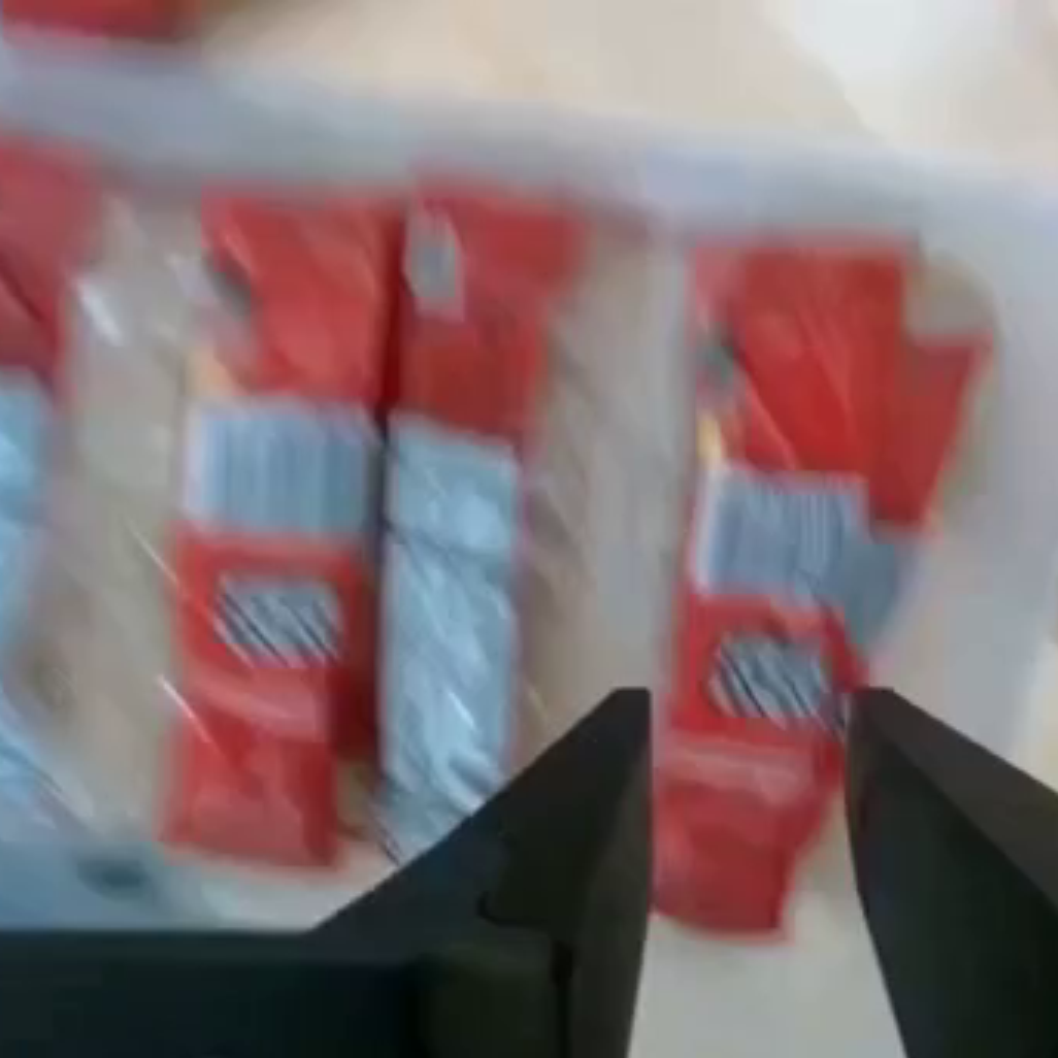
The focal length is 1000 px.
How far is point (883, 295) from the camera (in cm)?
20.2
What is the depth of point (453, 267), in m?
0.21
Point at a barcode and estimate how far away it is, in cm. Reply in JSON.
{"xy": [279, 453], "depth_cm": 21.4}
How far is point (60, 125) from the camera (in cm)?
24.8
